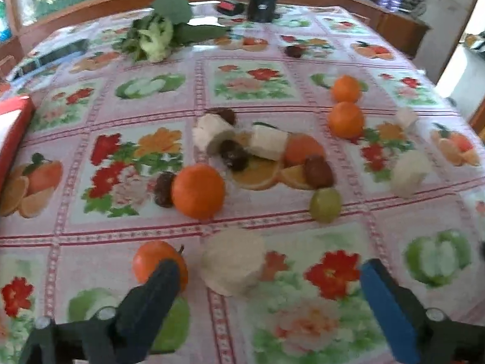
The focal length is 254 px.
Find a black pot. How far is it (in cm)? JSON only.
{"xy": [263, 6], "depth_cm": 39.7}
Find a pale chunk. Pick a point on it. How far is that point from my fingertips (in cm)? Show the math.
Where the fingertips would meet: pixel (269, 257), depth ≈ 13.1 cm
Pale chunk: pixel (232, 262), depth ≈ 12.6 cm
Ahead = object depth − fingertip depth = 12.6 − 13.1 = -0.5 cm
Right of the fingertips ≈ -1.9 cm
Down from the fingertips ≈ 0.2 cm
Distance = √(ahead² + right² + down²) = √((-0.5)² + (-1.9)² + 0.2²) = 2.0 cm
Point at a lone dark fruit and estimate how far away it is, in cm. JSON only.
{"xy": [294, 50], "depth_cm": 32.5}
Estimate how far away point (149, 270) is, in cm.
11.9
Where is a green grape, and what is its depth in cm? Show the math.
Position in the image: (325, 205)
Opposite edges: (325, 188), (325, 223)
Size in pixels = 223 − 188 = 35 px
Physical size ≈ 2.4 cm
Depth = focal length × physical size ÷ size in pixels = 254 × 2.4 ÷ 35 = 17.4 cm
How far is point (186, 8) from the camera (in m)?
0.342
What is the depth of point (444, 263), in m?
0.170
